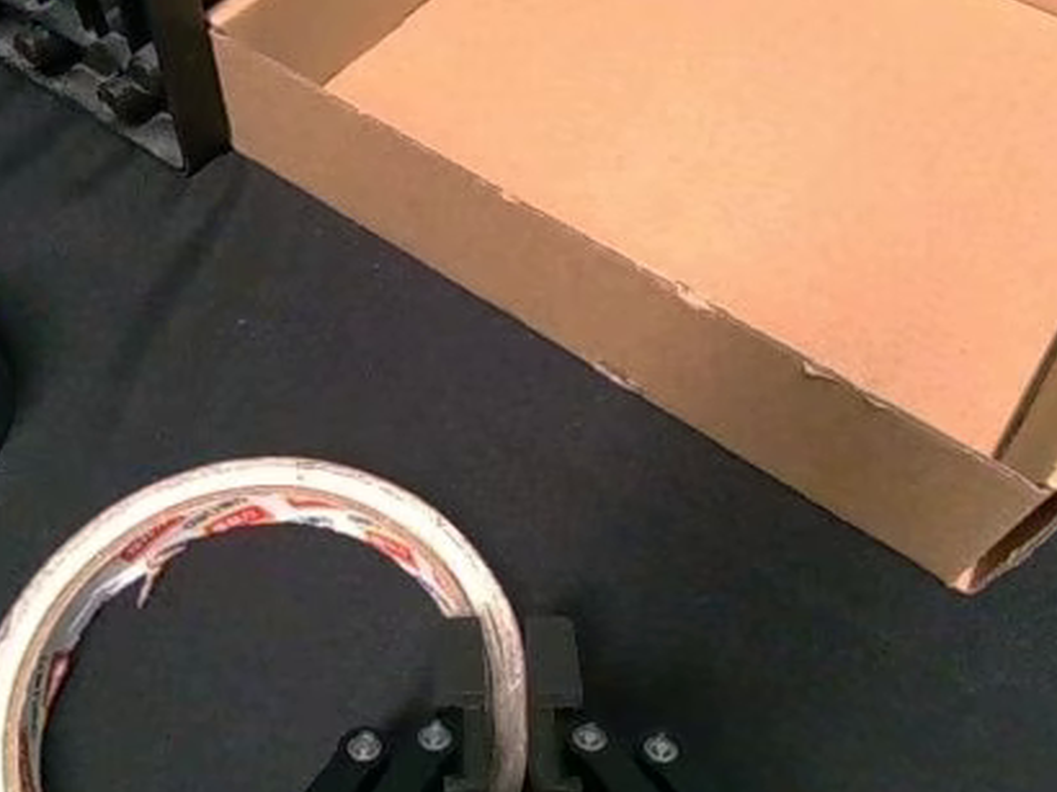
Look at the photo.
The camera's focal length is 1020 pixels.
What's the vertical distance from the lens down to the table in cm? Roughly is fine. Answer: 18cm
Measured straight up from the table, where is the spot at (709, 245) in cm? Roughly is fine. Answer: 0cm
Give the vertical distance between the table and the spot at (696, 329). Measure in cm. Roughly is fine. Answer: 3cm
